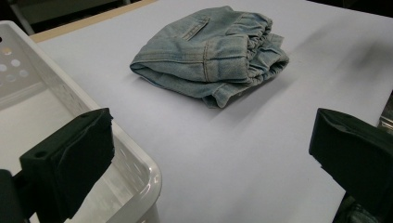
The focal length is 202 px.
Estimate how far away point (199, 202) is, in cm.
17.3
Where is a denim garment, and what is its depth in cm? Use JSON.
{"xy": [209, 51], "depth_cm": 21.9}
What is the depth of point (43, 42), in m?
0.378
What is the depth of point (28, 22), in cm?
139.8
